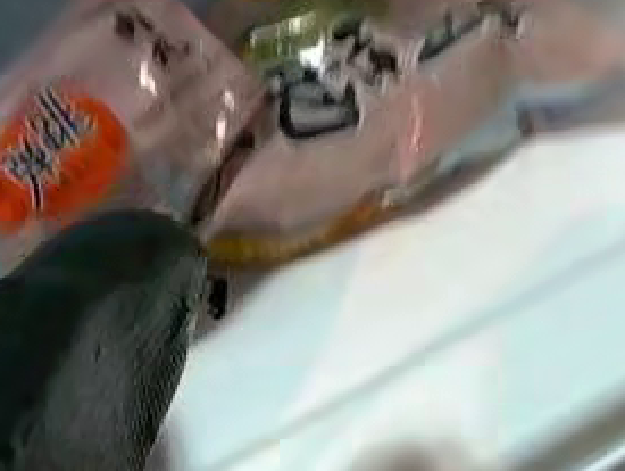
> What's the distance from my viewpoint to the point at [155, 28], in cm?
Looks like 20.3 cm.
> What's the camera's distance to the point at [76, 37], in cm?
The point at [76, 37] sits about 19.5 cm away.
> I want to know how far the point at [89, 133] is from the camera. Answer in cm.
I'd say 18.4 cm.
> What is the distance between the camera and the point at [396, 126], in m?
The depth is 0.205 m.
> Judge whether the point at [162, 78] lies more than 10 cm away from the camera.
Yes.
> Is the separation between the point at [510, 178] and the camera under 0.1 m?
No.
